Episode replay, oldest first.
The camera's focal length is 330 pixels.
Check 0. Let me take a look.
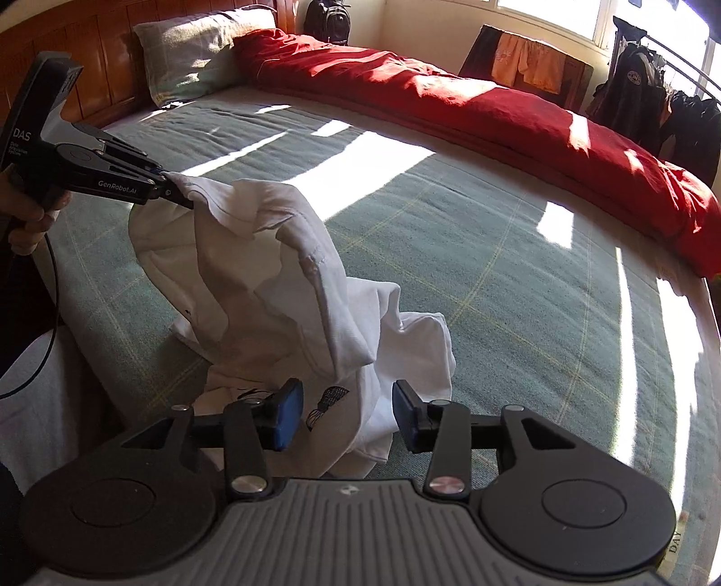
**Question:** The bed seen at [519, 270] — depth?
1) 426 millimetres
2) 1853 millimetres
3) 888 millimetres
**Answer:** 1) 426 millimetres

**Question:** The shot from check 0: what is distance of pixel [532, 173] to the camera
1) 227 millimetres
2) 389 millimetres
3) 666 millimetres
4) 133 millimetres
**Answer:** 3) 666 millimetres

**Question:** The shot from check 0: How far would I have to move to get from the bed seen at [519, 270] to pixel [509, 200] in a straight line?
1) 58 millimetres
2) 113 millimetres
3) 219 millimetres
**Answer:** 3) 219 millimetres

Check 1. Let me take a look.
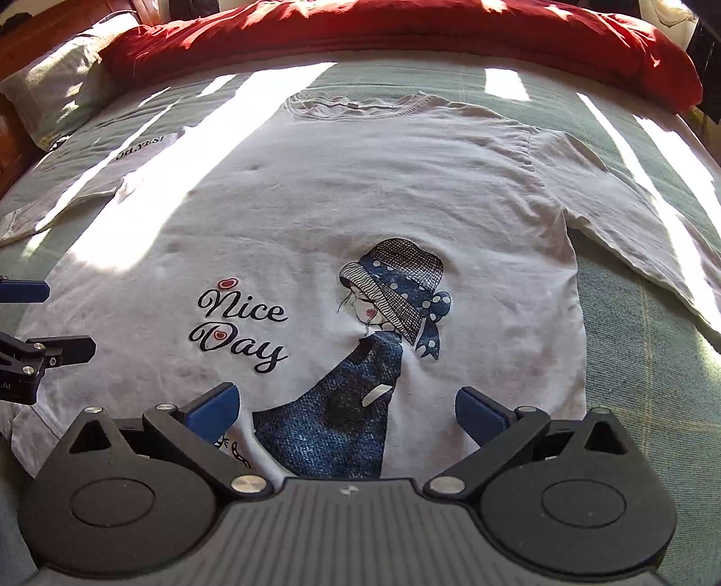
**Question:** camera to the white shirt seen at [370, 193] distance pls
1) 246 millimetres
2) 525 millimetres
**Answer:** 1) 246 millimetres

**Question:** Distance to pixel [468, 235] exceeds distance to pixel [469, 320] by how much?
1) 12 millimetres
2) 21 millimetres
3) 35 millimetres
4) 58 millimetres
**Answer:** 3) 35 millimetres

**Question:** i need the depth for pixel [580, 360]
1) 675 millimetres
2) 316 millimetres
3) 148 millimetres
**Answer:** 3) 148 millimetres

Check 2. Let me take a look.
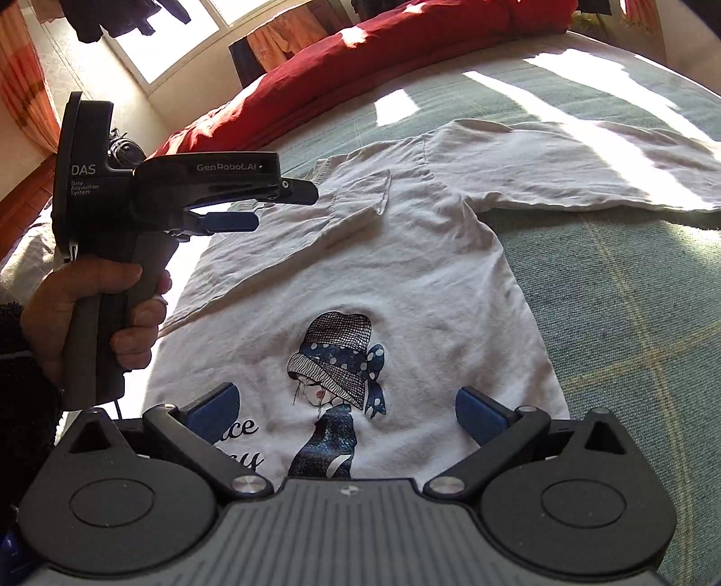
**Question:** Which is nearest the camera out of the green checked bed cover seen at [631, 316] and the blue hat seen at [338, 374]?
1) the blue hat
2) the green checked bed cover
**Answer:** 2) the green checked bed cover

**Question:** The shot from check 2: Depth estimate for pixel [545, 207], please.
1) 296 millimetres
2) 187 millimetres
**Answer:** 2) 187 millimetres

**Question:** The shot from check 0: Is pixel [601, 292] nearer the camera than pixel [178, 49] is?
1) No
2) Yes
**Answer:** 2) Yes

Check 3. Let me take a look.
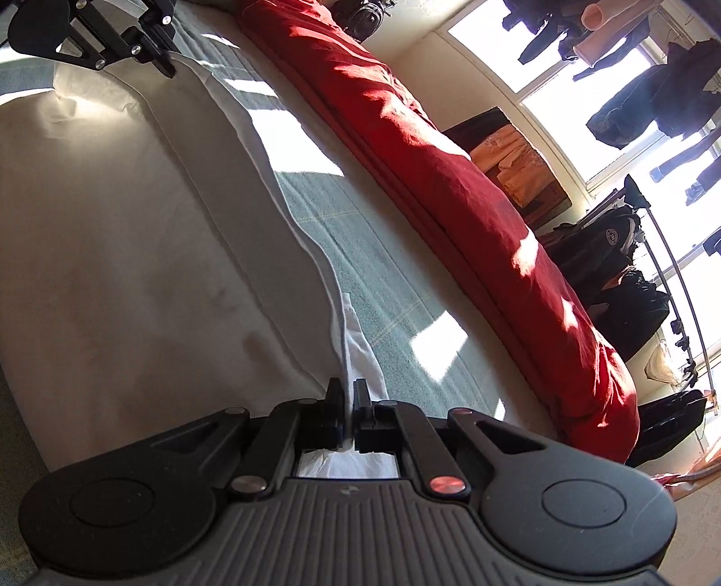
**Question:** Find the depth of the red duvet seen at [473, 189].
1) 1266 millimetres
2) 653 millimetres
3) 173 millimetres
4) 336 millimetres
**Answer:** 2) 653 millimetres

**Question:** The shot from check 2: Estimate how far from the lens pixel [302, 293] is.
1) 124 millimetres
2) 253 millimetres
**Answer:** 2) 253 millimetres

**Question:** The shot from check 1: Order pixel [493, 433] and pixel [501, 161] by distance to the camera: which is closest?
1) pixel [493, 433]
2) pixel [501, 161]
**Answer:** 1) pixel [493, 433]

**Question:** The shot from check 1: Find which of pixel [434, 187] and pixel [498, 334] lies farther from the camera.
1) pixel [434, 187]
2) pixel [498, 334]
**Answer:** 1) pixel [434, 187]

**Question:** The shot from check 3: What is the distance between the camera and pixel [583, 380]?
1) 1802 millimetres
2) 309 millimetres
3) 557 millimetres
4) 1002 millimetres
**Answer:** 3) 557 millimetres

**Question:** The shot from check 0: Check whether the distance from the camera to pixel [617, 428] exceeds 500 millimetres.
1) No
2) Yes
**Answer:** 1) No

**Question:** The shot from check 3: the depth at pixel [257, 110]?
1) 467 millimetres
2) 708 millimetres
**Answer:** 1) 467 millimetres

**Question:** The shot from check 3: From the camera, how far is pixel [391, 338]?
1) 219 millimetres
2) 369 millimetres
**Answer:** 2) 369 millimetres

